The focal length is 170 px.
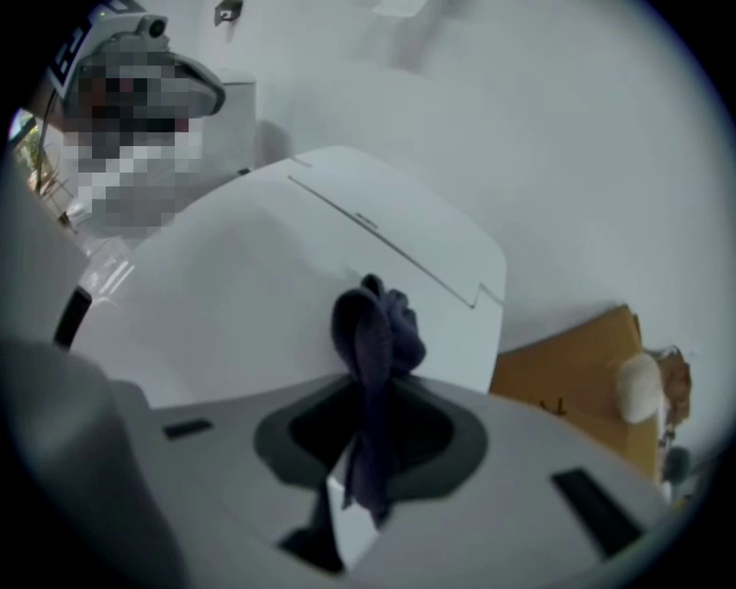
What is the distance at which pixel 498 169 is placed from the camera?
0.270 metres

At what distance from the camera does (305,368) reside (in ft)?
0.392

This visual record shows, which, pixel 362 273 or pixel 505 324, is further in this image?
pixel 505 324

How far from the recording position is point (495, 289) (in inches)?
8.63

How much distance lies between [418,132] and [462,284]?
37.9 cm

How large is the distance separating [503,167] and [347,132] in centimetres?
42.1

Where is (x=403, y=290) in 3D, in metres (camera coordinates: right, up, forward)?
(0.033, 0.001, 0.174)

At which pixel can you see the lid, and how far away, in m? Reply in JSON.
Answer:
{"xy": [254, 277], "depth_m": 0.137}

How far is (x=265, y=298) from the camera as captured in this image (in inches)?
5.23

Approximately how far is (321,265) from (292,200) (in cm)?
10.1

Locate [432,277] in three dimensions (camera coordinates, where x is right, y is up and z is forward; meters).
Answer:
(0.072, 0.016, 0.193)

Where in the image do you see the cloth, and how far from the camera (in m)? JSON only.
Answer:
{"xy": [375, 334], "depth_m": 0.107}

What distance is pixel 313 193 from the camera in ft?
0.662

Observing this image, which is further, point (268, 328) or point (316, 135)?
point (316, 135)

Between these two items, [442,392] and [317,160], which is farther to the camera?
[317,160]

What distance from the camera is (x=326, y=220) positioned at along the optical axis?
0.187 meters

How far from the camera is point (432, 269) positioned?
0.649 ft

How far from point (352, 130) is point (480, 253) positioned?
480mm

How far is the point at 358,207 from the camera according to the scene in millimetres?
211
